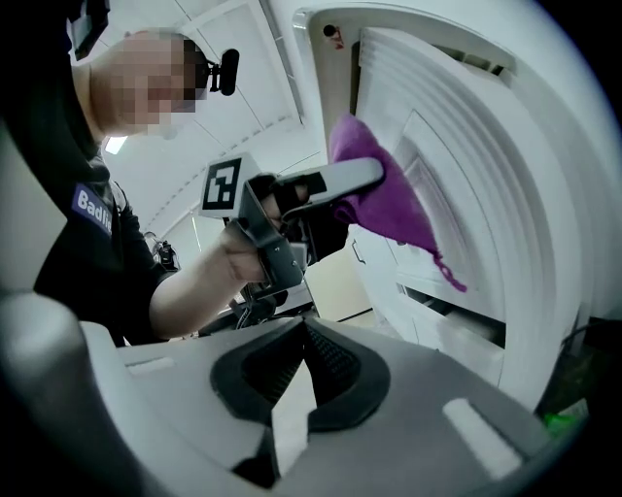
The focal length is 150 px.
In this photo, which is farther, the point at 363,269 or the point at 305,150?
the point at 305,150

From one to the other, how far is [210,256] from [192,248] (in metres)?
3.336

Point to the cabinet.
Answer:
[466, 233]

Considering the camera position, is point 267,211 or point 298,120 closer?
point 267,211

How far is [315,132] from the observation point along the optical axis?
1942 millimetres

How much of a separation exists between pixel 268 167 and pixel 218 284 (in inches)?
97.72

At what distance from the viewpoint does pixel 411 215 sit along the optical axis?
11.2 cm

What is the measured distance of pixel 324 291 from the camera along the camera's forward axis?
1287 millimetres

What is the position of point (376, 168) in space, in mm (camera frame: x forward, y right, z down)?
(114, 59, -67)

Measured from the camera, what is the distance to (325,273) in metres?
1.323

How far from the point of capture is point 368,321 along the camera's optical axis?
0.956 meters

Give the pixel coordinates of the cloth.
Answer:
(384,199)

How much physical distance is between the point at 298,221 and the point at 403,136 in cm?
15.5

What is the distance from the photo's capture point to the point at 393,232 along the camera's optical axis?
0.117m

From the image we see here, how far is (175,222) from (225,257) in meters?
3.794

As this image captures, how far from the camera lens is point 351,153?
0.130 meters

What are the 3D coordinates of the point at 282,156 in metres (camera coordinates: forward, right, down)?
(2.158, -0.441, -1.416)

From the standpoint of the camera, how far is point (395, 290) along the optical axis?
38.6 cm

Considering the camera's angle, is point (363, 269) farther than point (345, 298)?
No
